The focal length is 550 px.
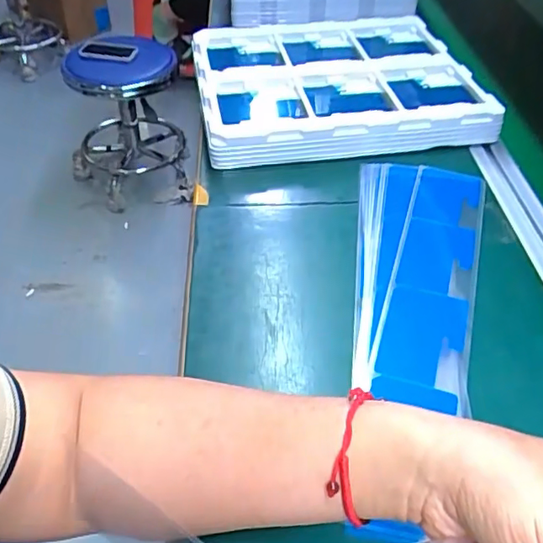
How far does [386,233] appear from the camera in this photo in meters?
0.488

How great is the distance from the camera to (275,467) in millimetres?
268

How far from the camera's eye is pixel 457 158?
58.9cm

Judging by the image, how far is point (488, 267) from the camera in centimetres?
46.6

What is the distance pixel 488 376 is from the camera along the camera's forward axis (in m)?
0.393

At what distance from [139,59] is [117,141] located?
41.0 centimetres

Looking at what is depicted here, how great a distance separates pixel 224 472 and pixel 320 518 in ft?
0.171

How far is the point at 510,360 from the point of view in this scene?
403 mm

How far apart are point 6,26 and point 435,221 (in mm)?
2513

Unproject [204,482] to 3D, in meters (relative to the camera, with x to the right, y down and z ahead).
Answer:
(-0.034, 0.107, 0.279)

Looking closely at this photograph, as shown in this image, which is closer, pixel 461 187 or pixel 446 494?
pixel 446 494

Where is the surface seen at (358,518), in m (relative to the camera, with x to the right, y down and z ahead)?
(0.042, 0.120, 0.266)

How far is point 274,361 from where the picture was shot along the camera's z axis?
0.403 m

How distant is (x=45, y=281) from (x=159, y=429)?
49.43 inches

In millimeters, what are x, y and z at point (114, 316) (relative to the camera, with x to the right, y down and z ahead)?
(-410, 118, 1435)

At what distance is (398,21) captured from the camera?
0.705 m

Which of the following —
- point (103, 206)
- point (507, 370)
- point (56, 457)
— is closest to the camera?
point (56, 457)

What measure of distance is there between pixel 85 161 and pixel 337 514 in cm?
162.4

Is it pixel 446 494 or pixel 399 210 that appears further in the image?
pixel 399 210

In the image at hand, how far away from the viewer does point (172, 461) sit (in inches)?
11.19

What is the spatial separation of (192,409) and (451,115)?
1.425 feet

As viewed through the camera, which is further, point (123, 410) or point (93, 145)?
point (93, 145)

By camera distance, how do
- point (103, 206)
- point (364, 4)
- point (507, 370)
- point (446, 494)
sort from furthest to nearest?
point (103, 206) > point (364, 4) > point (507, 370) > point (446, 494)
